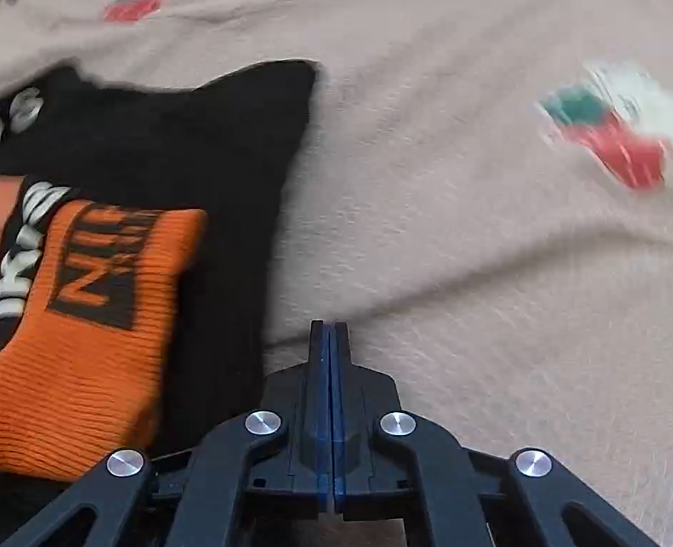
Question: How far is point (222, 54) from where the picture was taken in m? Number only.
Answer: 0.194

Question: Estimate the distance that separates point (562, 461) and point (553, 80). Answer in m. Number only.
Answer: 0.160

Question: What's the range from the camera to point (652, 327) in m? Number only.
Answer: 0.116

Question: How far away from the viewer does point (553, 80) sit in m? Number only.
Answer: 0.169

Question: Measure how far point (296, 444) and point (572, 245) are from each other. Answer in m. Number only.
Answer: 0.108

